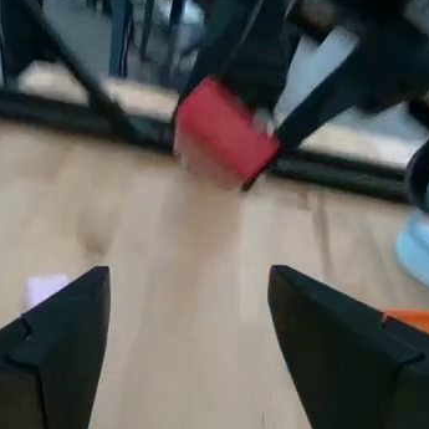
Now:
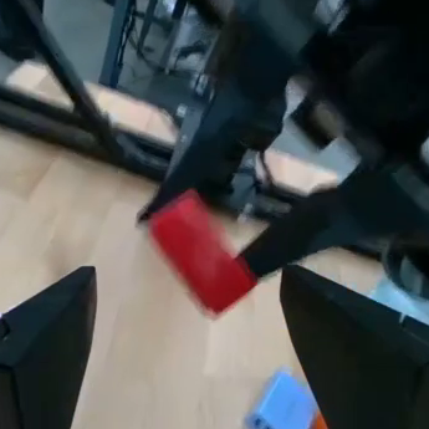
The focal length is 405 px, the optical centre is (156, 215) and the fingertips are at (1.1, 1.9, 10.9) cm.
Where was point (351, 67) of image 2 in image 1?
out of view
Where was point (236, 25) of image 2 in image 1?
out of view
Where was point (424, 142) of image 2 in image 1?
[406, 6]
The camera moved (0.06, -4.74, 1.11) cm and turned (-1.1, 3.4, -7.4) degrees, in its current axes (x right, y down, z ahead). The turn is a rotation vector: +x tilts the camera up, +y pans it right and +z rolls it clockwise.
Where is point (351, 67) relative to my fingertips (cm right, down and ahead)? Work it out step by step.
Same point in image 1: out of view, so can't triangulate
Depth ≈ 13.9 cm
Right of the camera = (x − centre x) × depth / focal length = (351 − 156) × 13.9 / 405 = 6.7 cm
Down from the camera = (y − centre y) × depth / focal length = (67 − 215) × 13.9 / 405 = -5.1 cm
Offset = (right, down, depth) − fingertips = (6.7, -5.1, 13.9) − (1.1, 1.9, 10.9) = (5.6, -7.0, 3.0) cm
Between the fingers? no
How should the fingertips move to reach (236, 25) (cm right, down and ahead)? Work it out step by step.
Same point in image 1: out of view, so can't triangulate
Depth ≈ 13.2 cm
Right of the camera = (x − centre x) × depth / focal length = (236 − 156) × 13.2 / 405 = 2.6 cm
Down from the camera = (y − centre y) × depth / focal length = (25 − 215) × 13.2 / 405 = -6.2 cm
Offset = (right, down, depth) − fingertips = (2.6, -6.2, 13.2) − (1.1, 1.9, 10.9) = (1.5, -8.1, 2.3) cm
Between the fingers? no
